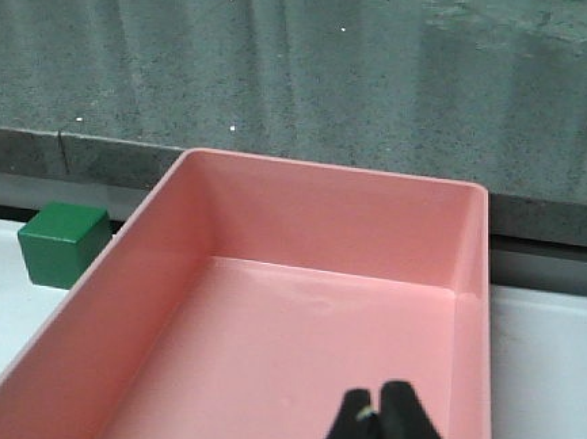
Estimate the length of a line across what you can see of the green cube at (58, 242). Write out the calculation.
True size ≈ 6.9 cm
Edge pixels: (30, 276), (89, 207)
Apparent size = √((89 − 30)² + (276 − 207)²) = 91 px
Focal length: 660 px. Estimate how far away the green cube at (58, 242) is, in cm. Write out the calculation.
Distance from the camera = focal length × true size / apparent size = 660 × 6.9 / 91 = 50.0 cm
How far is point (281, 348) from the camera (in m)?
0.481
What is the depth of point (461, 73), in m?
0.732
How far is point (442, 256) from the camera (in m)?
0.538
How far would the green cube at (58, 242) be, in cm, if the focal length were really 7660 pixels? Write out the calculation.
Distance from the camera = focal length × true size / apparent size = 7660 × 6.9 / 91 = 580.8 cm
